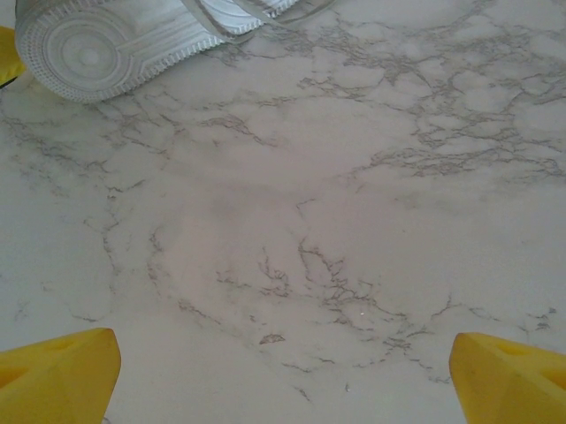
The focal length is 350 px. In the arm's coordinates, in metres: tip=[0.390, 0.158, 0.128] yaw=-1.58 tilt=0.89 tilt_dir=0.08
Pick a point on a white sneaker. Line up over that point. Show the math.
White sneaker: at (91, 50)
Where the gripper would land: (307, 367)
Gap right in the picture ≈ -0.151 m
Gap up in the picture ≈ 0.211 m
Picture right, in the arm's axes = (cos(yaw), sin(yaw)) = (cos(-1.58), sin(-1.58)) = (-0.009, -1.000)
Picture up, in the arm's axes = (-sin(yaw), cos(yaw)) = (1.000, -0.009)
Move = gap right * picture right + gap up * picture up = -0.151 * (-0.009, -1.000) + 0.211 * (1.000, -0.009) = (0.212, 0.149) m
Goal = tip + move = (0.390, 0.158) + (0.212, 0.149) = (0.602, 0.307) m
Length of the move = sqrt(0.212^2 + 0.149^2) = 0.259 m
Already lined up (within 0.02 m)? 0.259 >= 0.02, so no
